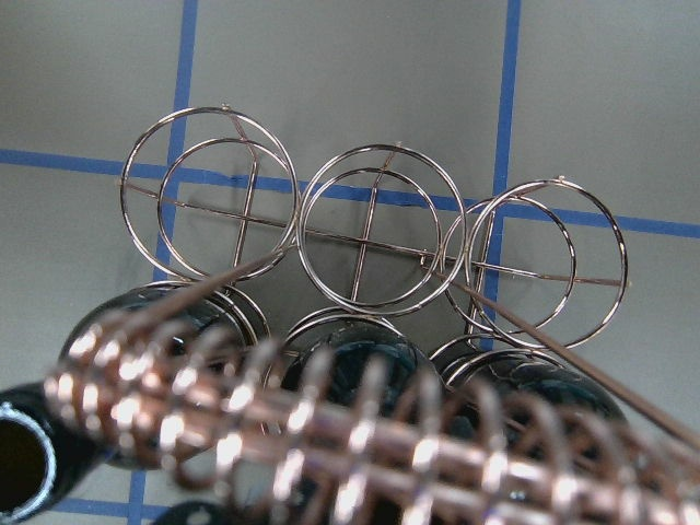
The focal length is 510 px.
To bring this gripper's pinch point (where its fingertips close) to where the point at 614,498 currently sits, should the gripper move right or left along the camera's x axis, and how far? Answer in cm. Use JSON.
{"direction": "right", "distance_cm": 4.5}

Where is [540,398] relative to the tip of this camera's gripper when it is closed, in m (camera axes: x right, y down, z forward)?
(0.058, -0.008, 0.029)

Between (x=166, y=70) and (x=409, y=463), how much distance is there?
1.095ft

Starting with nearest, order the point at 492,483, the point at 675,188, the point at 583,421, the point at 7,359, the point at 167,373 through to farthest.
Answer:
the point at 492,483
the point at 167,373
the point at 583,421
the point at 7,359
the point at 675,188

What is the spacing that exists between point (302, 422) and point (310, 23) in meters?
0.318

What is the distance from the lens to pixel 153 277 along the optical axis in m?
0.356

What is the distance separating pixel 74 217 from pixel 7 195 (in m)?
0.050

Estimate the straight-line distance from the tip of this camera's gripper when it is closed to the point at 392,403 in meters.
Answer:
0.025

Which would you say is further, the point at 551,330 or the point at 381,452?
the point at 551,330

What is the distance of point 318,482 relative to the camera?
12.8 cm

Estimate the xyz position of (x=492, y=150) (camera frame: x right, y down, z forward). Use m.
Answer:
(0.100, -0.080, 0.371)

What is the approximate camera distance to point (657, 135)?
377 mm

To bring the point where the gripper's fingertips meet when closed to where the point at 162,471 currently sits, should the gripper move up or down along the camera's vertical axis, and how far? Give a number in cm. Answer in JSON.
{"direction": "down", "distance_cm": 8.8}

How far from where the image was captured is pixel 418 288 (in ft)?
1.179

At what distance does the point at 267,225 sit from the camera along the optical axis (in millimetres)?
362

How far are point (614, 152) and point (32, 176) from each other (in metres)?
0.420

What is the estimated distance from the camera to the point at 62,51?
1.170ft

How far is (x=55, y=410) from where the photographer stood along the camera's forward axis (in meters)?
0.112

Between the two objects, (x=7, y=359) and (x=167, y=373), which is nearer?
(x=167, y=373)

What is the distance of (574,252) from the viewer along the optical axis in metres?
0.365

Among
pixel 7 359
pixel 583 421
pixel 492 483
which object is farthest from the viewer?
pixel 7 359

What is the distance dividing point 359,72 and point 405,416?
0.280m

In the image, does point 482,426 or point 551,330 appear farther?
point 551,330

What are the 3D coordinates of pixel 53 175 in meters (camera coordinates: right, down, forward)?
(-0.213, -0.059, 0.354)

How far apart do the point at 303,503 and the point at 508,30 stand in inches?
14.33

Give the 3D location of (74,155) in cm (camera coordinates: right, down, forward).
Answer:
(-19.9, -7.3, 35.6)

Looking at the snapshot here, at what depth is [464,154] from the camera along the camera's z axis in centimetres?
36.9
